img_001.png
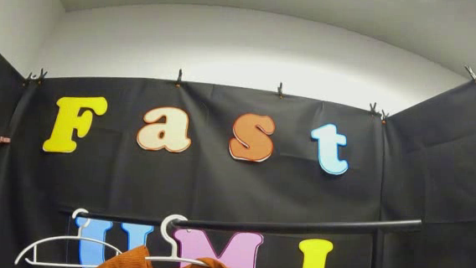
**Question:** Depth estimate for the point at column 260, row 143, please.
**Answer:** ~118.2 centimetres

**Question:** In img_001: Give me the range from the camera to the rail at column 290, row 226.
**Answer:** ~35.2 centimetres

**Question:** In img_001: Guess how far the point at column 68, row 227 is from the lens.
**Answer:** ~83.4 centimetres

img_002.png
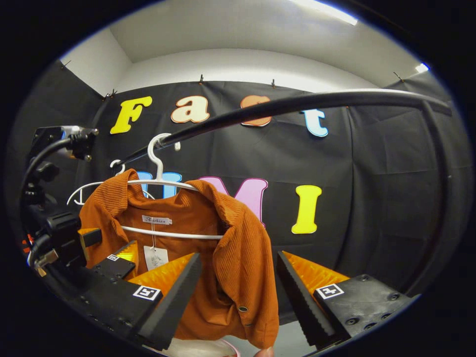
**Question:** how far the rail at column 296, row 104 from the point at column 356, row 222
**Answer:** ~93.1 centimetres

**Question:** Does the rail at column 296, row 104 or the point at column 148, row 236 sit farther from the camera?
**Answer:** The point at column 148, row 236

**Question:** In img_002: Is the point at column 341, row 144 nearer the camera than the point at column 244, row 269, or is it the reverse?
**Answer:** The point at column 244, row 269

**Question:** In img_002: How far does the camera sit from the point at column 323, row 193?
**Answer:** ~75.7 centimetres

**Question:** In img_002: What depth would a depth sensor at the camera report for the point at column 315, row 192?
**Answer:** ~74.7 centimetres

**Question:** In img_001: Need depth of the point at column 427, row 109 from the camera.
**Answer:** ~117.7 centimetres

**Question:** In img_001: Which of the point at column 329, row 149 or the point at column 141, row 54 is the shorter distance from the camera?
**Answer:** The point at column 329, row 149

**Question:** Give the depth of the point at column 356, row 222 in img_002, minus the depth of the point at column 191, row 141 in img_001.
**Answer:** -42.6 centimetres

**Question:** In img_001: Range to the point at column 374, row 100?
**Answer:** ~182.6 centimetres

